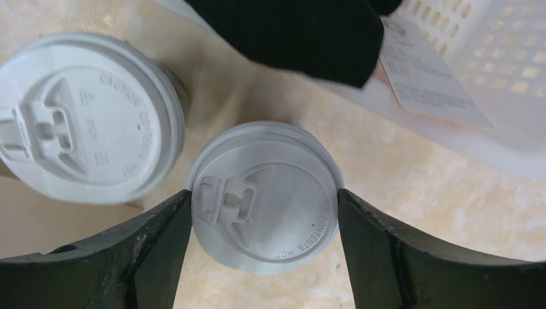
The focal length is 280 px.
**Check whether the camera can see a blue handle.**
no

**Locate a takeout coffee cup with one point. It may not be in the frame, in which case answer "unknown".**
(265, 196)

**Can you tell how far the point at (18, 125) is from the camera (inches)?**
5.1

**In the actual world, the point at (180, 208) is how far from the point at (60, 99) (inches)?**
3.1

